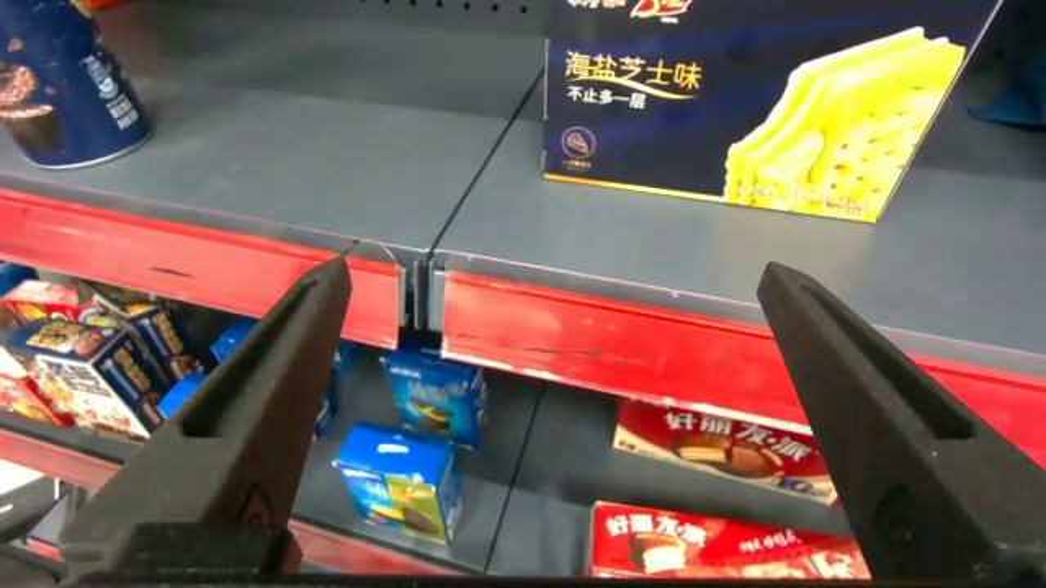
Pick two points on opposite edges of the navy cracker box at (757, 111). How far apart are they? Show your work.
Physical size ≈ 17.6 cm
Edge pixels: (546, 111), (935, 111)
Apparent size = 935 − 546 = 389 px
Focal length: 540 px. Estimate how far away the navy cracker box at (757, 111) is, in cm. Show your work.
Distance from the camera = focal length × physical size ÷ apparent size = 540 × 17.6 ÷ 389 = 24.4 cm
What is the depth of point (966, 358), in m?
0.213
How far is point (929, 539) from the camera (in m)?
0.072
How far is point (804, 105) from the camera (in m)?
0.249
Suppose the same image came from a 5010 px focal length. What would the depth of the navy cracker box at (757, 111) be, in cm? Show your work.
Distance from the camera = focal length × physical size ÷ apparent size = 5010 × 17.6 ÷ 389 = 226.7 cm
